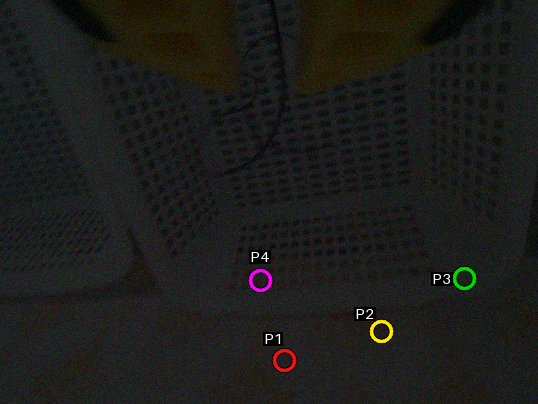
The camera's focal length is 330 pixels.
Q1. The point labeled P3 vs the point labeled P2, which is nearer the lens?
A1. point labeled P3

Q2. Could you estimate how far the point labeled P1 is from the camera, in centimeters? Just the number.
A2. 24.9

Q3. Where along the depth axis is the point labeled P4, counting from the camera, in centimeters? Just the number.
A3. 27.9

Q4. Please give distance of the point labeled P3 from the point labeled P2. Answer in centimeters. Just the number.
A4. 7.7

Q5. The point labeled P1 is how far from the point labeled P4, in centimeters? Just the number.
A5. 6.4

